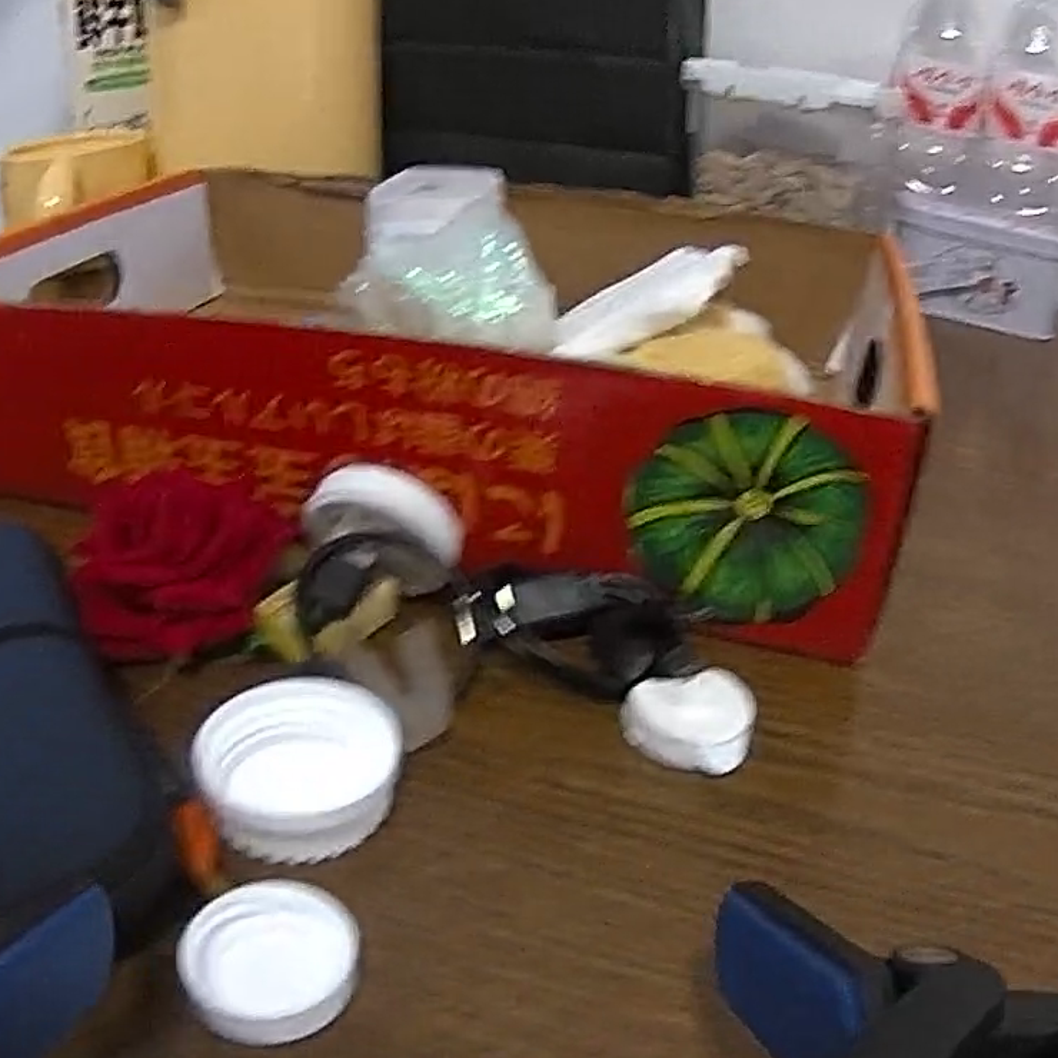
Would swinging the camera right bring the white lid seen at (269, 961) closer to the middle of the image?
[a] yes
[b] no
b
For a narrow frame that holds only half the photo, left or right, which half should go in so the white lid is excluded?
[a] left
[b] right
b
